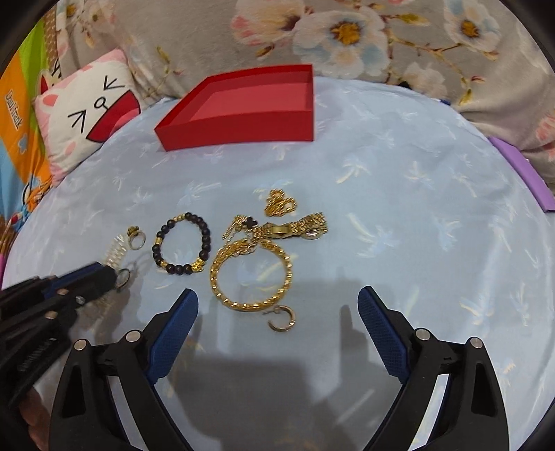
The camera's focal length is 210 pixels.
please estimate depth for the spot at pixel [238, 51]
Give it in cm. 38.2 cm
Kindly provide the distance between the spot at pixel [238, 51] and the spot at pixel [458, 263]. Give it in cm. 59.3 cm
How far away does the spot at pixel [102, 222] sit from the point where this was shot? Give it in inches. 8.2 in
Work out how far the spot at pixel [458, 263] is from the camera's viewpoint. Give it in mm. 137 mm
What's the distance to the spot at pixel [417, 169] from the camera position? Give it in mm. 219 mm
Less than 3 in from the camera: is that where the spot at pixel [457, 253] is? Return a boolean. false
